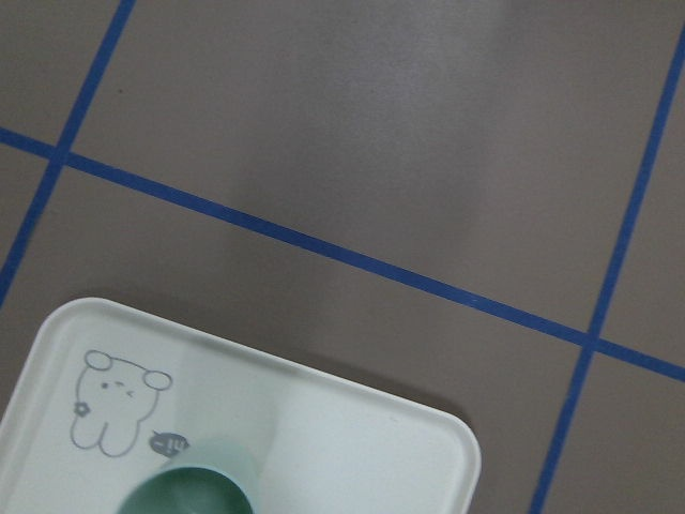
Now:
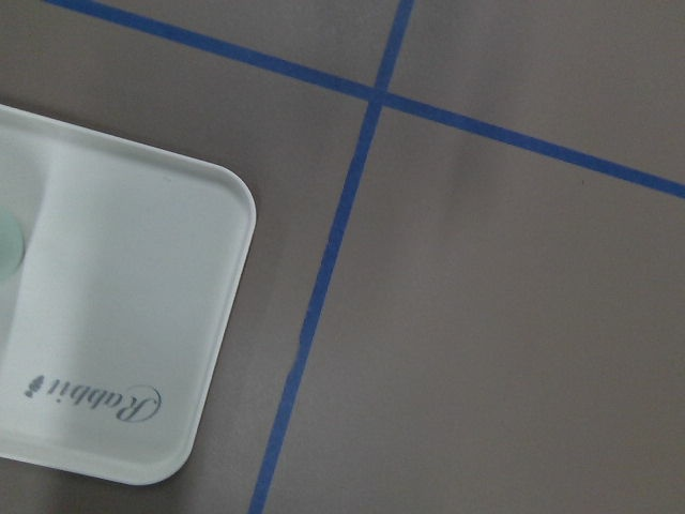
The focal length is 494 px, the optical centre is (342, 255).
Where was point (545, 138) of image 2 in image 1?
out of view
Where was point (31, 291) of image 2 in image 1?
out of view
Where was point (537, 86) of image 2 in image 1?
out of view
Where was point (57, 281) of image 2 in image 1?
out of view
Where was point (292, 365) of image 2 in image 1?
out of view
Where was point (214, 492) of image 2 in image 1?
out of view
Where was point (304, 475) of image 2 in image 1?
out of view
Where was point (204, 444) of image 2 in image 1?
out of view
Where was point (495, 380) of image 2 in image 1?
out of view
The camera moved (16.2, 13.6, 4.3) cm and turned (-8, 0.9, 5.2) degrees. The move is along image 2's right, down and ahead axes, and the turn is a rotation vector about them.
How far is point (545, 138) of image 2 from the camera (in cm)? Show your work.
Match in image 1: out of view, so can't triangulate
Estimated depth ≈ 35.3 cm
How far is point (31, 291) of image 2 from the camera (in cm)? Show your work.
Match in image 1: out of view, so can't triangulate
Estimated depth ≈ 32.3 cm
